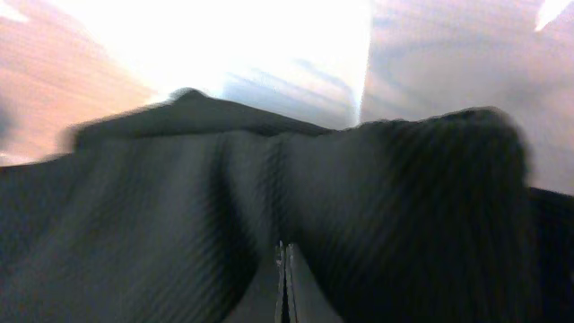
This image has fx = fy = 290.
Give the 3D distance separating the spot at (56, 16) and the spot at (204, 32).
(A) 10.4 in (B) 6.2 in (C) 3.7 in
B
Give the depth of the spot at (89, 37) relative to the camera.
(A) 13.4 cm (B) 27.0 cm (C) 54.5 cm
B
